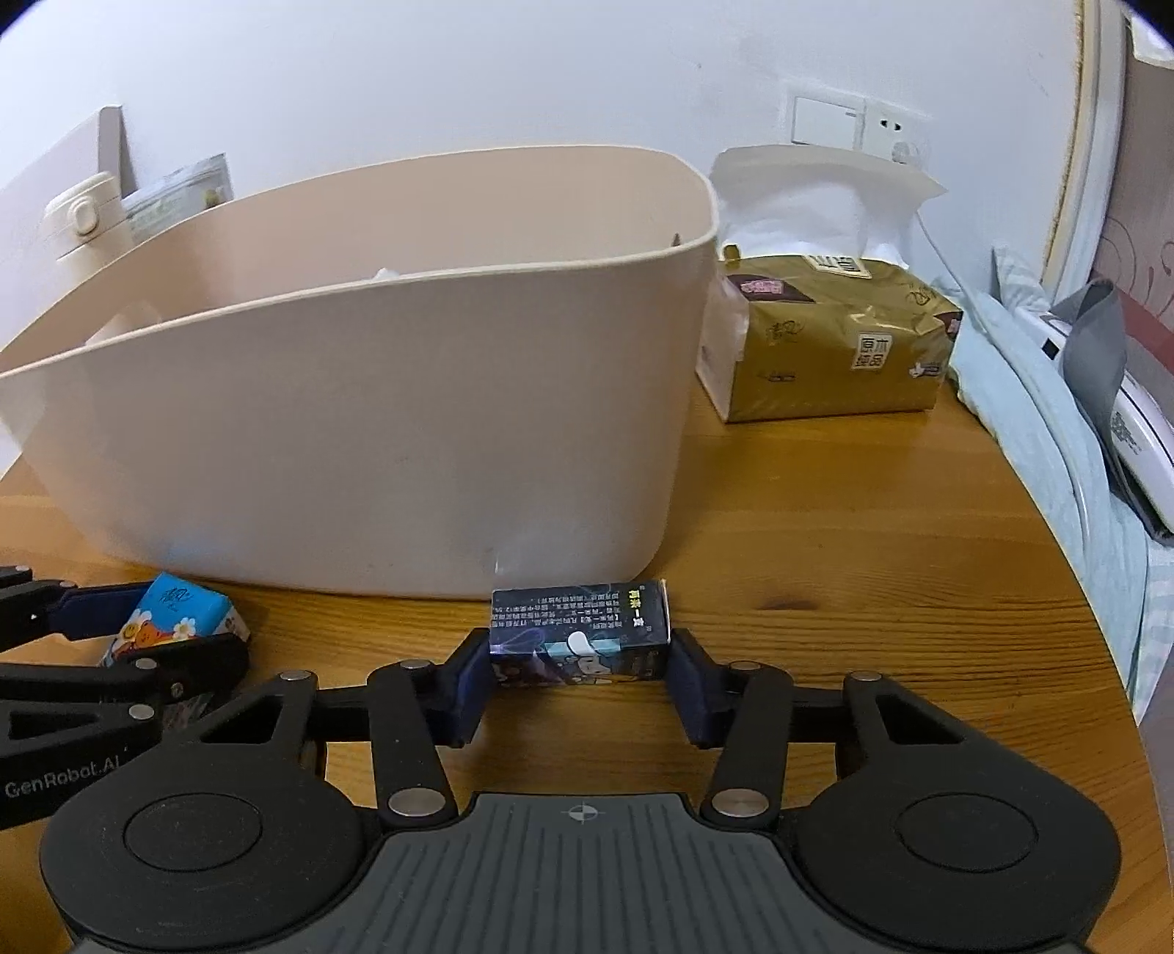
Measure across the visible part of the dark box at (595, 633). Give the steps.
Real size ≈ 4.5 cm
Edge pixels: (490, 640), (669, 629)
Size in pixels = √((669 - 490)² + (640 - 629)²) = 179 px
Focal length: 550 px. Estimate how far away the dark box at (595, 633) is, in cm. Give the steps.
Depth = focal length × real size / size in pixels = 550 × 4.5 / 179 = 13.8 cm
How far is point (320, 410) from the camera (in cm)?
11.0
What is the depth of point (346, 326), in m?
0.094
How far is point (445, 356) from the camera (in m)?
0.101
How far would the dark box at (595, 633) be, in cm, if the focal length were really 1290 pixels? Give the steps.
Depth = focal length × real size / size in pixels = 1290 × 4.5 / 179 = 32.4 cm
